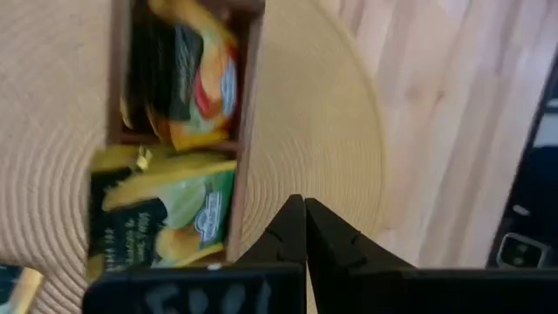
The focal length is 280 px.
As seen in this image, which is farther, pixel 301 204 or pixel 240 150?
pixel 240 150

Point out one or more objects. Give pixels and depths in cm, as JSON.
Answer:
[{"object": "woven mat", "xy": [315, 131], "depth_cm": 24.8}, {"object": "dark label", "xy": [162, 214], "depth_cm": 14.0}]

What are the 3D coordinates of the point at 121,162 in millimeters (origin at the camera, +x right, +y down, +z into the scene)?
(-75, 1, 133)

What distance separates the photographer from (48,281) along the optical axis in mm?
186

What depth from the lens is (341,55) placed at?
246 millimetres

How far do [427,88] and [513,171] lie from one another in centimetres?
20.3

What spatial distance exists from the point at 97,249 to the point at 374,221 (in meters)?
0.245

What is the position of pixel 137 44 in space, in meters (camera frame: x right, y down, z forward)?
(-0.060, -0.048, 0.117)

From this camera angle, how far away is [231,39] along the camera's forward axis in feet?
0.520

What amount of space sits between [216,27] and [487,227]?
0.419 m

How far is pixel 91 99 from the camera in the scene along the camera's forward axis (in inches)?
7.10

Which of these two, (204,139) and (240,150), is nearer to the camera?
(204,139)

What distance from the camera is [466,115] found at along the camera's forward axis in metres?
0.325

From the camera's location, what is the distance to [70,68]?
173 mm

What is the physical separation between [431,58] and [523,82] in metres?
0.169

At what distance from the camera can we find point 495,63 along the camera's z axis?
0.331 meters

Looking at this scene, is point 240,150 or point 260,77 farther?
point 260,77

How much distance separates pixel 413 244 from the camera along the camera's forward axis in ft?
1.064
